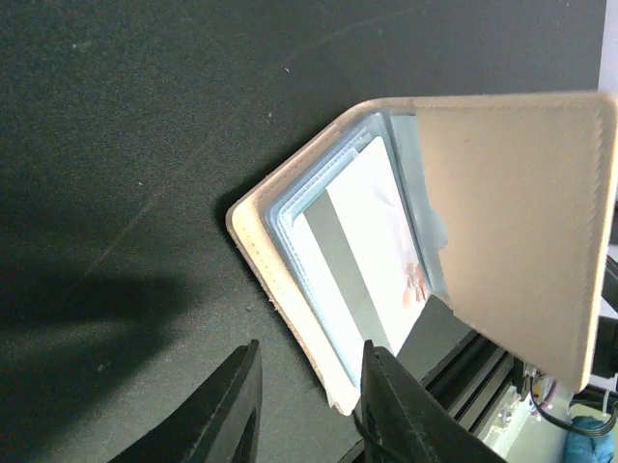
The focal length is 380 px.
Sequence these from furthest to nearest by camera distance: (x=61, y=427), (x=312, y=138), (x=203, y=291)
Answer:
(x=312, y=138), (x=203, y=291), (x=61, y=427)

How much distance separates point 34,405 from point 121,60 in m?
0.079

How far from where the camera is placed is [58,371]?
0.274ft

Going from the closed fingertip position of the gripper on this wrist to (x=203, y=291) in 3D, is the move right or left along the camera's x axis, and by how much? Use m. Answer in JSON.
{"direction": "left", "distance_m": 0.031}

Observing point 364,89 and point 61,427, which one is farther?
point 364,89

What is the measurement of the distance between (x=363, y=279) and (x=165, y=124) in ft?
0.275

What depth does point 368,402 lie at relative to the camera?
88mm

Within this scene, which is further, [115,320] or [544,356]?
[544,356]

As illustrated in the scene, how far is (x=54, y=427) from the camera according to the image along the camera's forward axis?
0.276ft

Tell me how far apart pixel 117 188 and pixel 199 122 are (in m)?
0.028

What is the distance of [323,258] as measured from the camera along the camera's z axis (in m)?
0.123

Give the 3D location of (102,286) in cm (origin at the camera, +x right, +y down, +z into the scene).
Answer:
(-4.9, 1.2, 8.8)

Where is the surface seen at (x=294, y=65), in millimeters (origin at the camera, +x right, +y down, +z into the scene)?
(-5, -55, 123)

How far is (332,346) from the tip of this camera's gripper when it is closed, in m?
0.040

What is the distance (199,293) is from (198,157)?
38 mm

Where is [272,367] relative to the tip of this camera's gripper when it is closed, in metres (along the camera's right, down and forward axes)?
(-0.014, 0.013, 0.036)

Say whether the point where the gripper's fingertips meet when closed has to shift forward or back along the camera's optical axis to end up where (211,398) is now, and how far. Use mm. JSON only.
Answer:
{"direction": "back", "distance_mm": 30}

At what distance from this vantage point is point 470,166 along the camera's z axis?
117 mm

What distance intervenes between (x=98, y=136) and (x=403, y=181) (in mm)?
107

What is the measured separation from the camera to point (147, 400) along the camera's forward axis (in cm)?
9.9

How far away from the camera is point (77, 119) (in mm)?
81

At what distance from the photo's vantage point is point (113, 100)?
0.086 meters

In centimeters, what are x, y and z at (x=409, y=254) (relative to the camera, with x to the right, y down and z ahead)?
(4.2, 0.8, 16.1)

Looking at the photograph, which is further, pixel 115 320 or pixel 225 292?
pixel 225 292

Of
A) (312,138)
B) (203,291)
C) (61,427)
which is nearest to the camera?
(61,427)

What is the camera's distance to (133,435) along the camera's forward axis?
9.8 cm

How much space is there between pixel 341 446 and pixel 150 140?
0.149m
